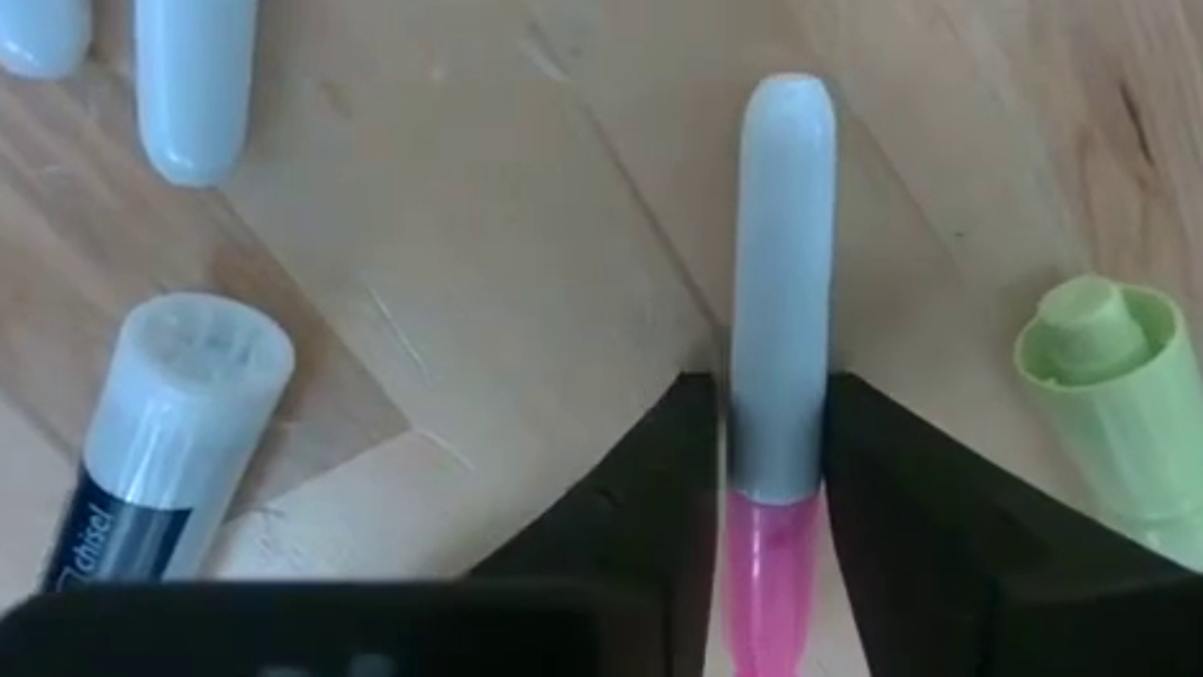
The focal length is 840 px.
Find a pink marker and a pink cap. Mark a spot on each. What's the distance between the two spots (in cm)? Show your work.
Pink marker: pixel (783, 211), depth ≈ 9.2 cm
Pink cap: pixel (773, 526), depth ≈ 10.4 cm
Difference in the image plane ≈ 3.9 cm
Depth difference = 10.4 - 9.2 = 1.2 cm
Total distance = sqrt(difference in the image plane^2 + depth difference^2) = sqrt(3.9^2 + 1.2^2) = 4.1 cm
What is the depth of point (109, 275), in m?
0.101
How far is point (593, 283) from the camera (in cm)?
10.2
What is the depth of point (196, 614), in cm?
3.6
